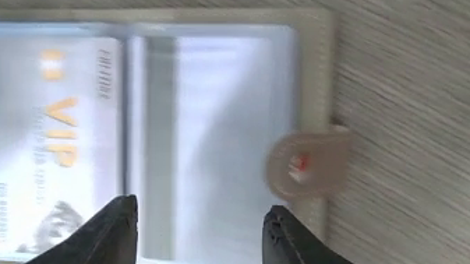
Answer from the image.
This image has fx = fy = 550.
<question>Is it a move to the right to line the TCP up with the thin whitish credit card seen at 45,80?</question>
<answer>no</answer>
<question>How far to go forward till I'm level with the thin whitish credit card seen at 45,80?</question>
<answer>approximately 0.073 metres</answer>
